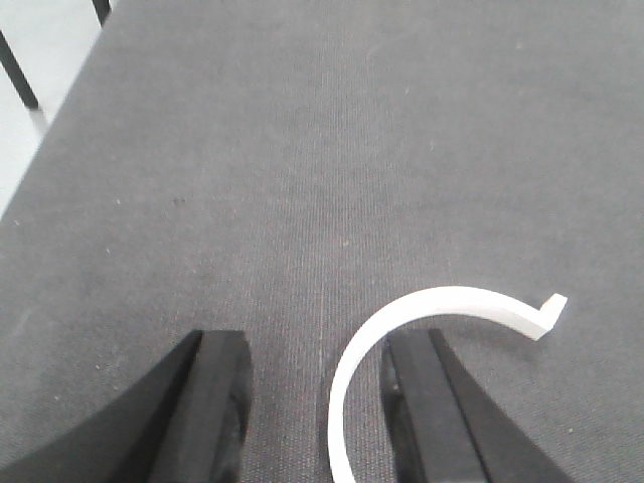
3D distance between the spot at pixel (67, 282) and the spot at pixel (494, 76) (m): 0.41
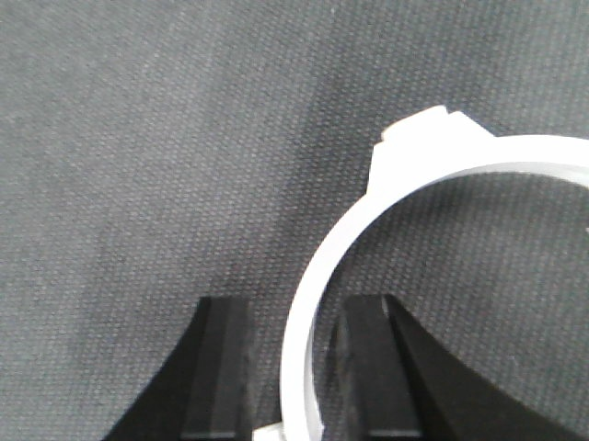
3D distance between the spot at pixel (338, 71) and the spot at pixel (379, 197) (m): 0.05
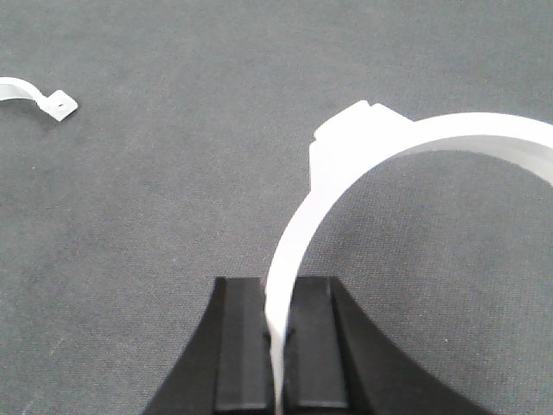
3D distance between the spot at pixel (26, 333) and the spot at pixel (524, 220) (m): 0.39
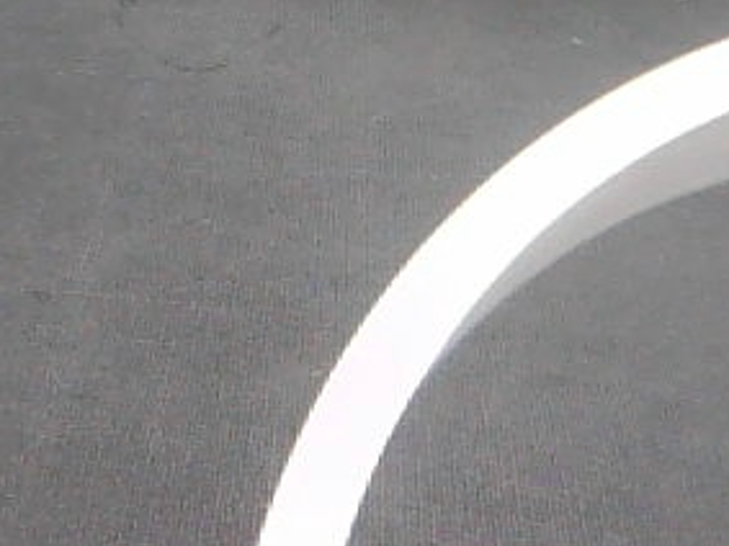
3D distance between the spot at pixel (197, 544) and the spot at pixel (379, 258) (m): 0.21
